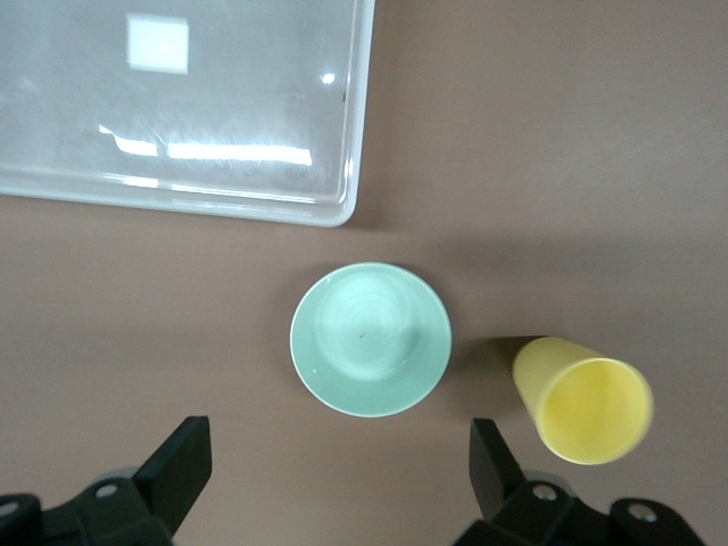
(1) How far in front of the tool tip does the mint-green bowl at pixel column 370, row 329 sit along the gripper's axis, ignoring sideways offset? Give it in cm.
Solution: 21.0 cm
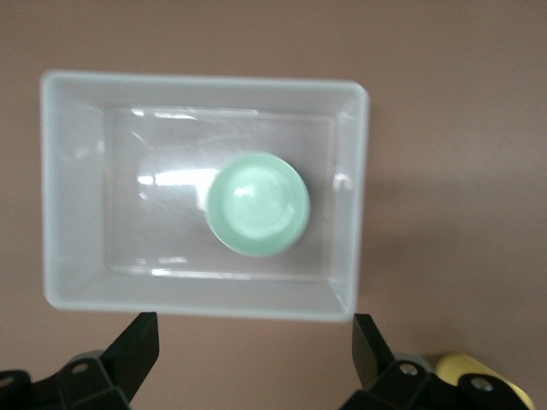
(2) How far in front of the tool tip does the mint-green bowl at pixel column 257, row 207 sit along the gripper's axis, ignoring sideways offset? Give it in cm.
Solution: 26.2 cm
